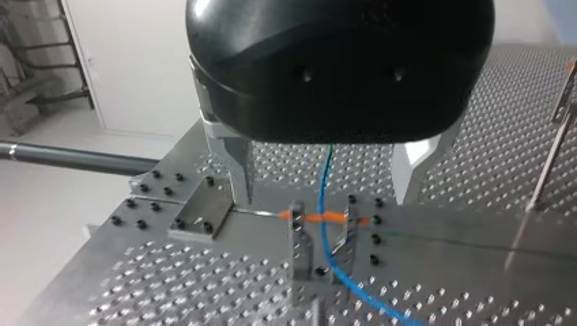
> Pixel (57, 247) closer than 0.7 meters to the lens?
Nope
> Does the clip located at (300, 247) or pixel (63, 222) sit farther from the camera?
Pixel (63, 222) lies farther out.
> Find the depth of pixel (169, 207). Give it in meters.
That's 0.465 meters.
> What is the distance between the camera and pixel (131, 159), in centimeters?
Estimated at 60.1 centimeters.
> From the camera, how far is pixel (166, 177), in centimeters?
Maybe 51.2 centimeters.
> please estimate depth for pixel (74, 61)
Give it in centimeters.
The depth is 209.7 centimeters.
